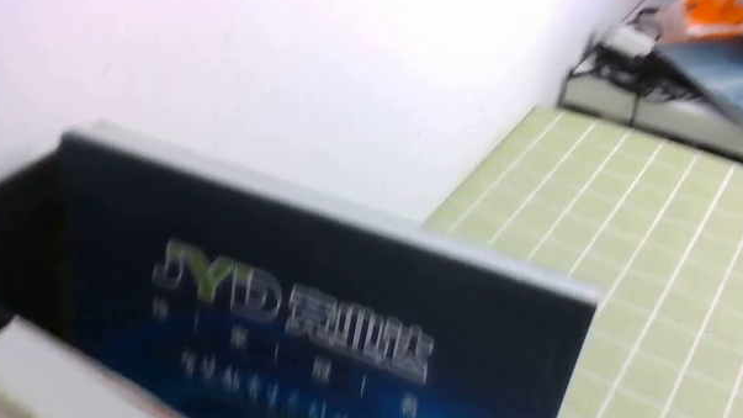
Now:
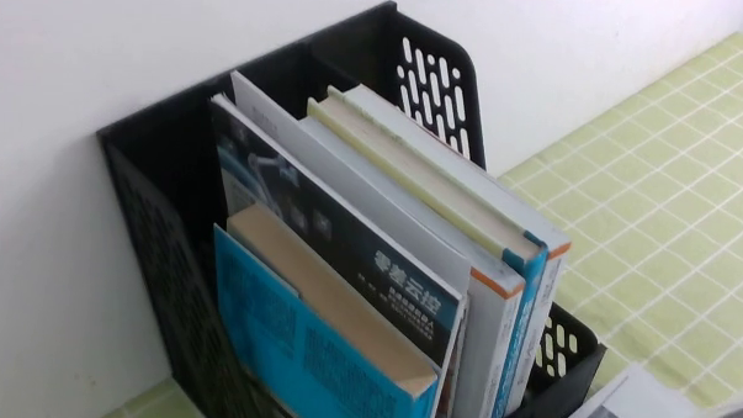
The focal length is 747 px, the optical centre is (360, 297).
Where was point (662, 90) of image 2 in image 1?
[479, 184]
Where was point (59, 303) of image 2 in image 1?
out of view
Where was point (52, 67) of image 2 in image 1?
out of view
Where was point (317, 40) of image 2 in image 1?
out of view
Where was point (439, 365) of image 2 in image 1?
out of view
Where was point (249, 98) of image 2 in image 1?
out of view
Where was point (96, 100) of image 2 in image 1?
out of view
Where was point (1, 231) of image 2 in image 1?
out of view
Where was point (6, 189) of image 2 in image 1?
out of view
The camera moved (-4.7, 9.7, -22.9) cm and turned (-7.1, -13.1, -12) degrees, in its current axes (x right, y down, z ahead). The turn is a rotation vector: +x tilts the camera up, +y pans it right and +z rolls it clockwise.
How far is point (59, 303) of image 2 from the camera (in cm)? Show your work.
Same point in image 1: out of view, so can't triangulate
Estimated depth ≈ 55.0 cm
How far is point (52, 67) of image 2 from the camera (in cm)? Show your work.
Same point in image 1: out of view, so can't triangulate
Estimated depth ≈ 43.5 cm
